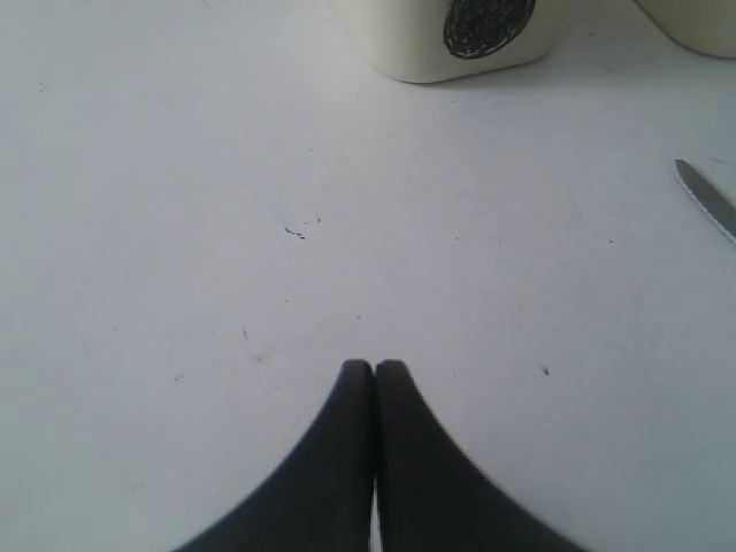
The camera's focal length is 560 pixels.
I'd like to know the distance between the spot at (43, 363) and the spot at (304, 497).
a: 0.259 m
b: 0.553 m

a

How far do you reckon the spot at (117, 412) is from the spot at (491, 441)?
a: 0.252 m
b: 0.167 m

b

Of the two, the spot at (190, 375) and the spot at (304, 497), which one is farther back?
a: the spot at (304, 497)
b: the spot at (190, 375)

b

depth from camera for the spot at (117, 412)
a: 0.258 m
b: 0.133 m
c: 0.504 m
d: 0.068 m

a

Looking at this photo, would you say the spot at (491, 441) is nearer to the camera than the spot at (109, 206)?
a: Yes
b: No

a

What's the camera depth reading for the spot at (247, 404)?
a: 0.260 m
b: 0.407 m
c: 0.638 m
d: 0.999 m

a

